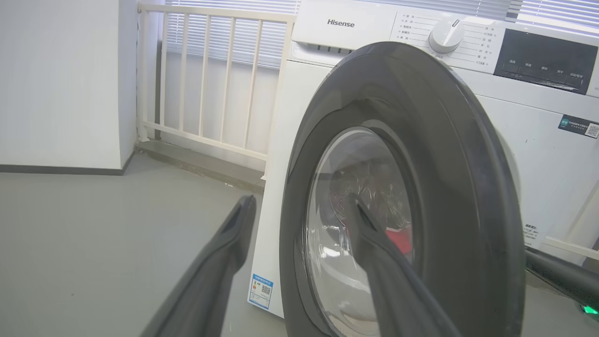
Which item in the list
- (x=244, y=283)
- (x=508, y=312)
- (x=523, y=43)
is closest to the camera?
(x=508, y=312)

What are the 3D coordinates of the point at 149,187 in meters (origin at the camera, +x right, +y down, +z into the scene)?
(-0.863, 0.139, 1.295)

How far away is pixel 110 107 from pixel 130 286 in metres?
1.03

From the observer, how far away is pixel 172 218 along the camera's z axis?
1052 mm

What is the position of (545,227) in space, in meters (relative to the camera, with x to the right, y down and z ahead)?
(0.457, 0.118, 0.398)

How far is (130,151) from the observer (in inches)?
60.35

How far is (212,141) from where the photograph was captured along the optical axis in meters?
1.59

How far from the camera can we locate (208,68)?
4.735 ft

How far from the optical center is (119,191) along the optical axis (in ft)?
3.93

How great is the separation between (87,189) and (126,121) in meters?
0.47

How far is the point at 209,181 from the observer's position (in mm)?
1516

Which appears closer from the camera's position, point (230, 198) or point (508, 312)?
point (508, 312)

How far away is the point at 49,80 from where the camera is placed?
1.10 m

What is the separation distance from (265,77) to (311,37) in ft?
3.13

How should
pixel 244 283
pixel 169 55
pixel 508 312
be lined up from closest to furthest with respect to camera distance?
pixel 508 312 < pixel 244 283 < pixel 169 55

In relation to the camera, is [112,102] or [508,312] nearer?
[508,312]

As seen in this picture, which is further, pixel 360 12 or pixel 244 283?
pixel 244 283

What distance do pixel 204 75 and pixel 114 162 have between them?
0.76 meters

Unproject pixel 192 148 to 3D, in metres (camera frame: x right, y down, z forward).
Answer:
(-0.814, -0.115, 1.729)

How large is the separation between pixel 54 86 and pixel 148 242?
1.02 m

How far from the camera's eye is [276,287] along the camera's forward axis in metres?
0.62

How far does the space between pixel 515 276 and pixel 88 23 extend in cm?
167.8

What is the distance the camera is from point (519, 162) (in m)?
0.39
